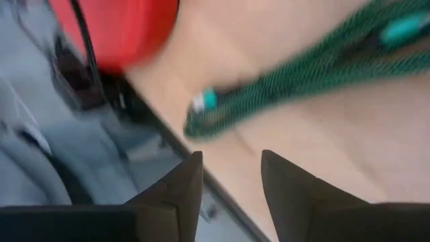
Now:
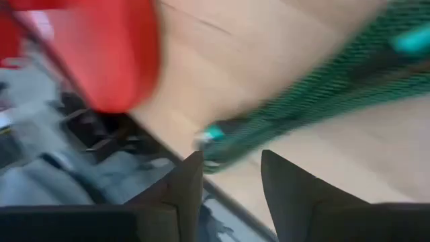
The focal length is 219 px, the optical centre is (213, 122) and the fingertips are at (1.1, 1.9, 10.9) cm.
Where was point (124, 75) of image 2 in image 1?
[133, 30]
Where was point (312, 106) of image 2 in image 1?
[304, 82]
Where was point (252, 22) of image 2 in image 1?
out of view
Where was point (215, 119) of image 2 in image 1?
[211, 86]
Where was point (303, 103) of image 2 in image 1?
[297, 77]
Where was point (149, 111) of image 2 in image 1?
[147, 74]
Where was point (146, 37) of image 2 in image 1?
out of view
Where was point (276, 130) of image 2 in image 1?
[267, 103]
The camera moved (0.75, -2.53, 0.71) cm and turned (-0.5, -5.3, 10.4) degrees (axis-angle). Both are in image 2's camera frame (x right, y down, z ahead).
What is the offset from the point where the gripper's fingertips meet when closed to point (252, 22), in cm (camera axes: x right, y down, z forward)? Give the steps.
In image 1: out of view, so can't triangulate
Estimated depth ≈ 10.2 cm
Right of the camera = (x - centre x) × depth / focal length = (252 - 213) × 10.2 / 219 = 1.8 cm
Down from the camera = (y - centre y) × depth / focal length = (22 - 122) × 10.2 / 219 = -4.7 cm
From the fingertips = (right, down, depth) - fingertips = (1.8, -4.7, 10.2) - (1.1, 1.9, 10.9) = (0.7, -6.6, -0.7) cm
Would the fingertips close on that exact spot? no
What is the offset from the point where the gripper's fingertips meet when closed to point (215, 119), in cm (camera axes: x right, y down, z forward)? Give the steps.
In image 1: (211, 86)
Lens distortion: small
With the camera's turn undone = (211, 86) rotated by (0.5, 5.3, -10.4) degrees = (225, 83)
Parallax in y = 83 - 119 = -36 px
Pixels from centre = 83 - 122 = -39 px
Depth = (focal length × move down - pixels from centre × move ahead) / parallax = (219 × (-2.53) - (-39) × 0.71) / (-36) = (-554.07 - (-27.69)) / (-36) = -526.38 / (-36) = 14.6 cm
Right of the camera = (x - centre x) × depth / focal length = (215 - 213) × 14.6 / 219 = 0.1 cm
Down from the camera = (y - centre y) × depth / focal length = (119 - 122) × 14.6 / 219 = -0.2 cm
From the fingertips = (right, down, depth) - fingertips = (0.1, -0.2, 14.6) - (1.1, 1.9, 10.9) = (-1.0, -2.1, 3.7) cm
Would the fingertips close on that exact spot? no
